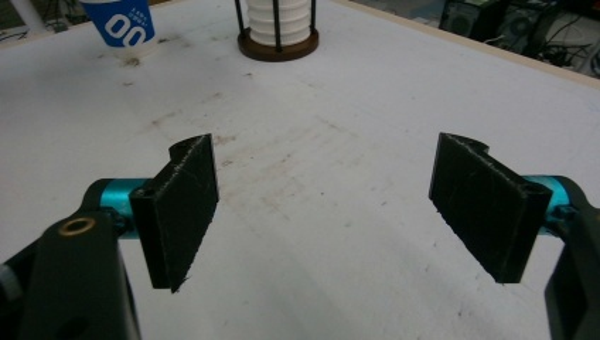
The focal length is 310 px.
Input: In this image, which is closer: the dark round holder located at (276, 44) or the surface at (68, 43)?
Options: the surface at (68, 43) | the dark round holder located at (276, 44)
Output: the dark round holder located at (276, 44)
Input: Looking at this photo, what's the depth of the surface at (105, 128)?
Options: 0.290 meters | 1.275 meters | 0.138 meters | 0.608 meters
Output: 0.290 meters
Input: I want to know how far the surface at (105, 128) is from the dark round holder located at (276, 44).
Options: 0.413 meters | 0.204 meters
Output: 0.204 meters
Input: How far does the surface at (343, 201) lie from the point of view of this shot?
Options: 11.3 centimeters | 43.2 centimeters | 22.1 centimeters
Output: 22.1 centimeters
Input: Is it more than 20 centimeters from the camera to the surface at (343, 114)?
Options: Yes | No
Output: Yes
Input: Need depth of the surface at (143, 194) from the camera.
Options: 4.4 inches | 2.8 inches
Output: 2.8 inches
